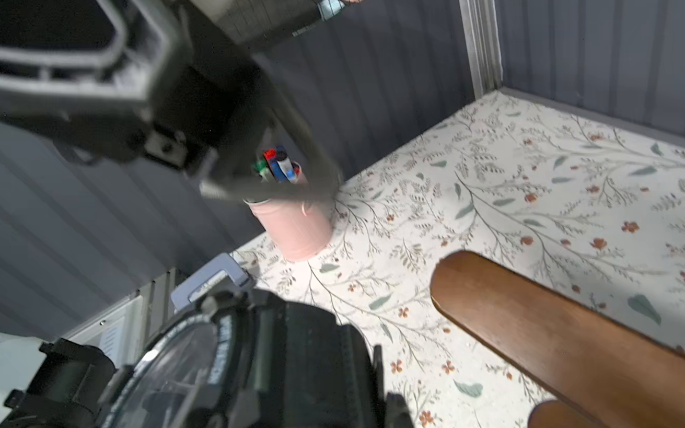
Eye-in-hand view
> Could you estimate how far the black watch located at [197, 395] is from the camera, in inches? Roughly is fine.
3in
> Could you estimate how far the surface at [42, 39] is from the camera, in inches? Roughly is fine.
4in
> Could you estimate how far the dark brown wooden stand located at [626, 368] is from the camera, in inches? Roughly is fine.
6in
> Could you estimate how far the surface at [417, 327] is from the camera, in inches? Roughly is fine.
15in
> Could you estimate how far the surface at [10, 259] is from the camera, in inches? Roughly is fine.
24in
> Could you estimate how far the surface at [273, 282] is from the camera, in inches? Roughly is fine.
21in
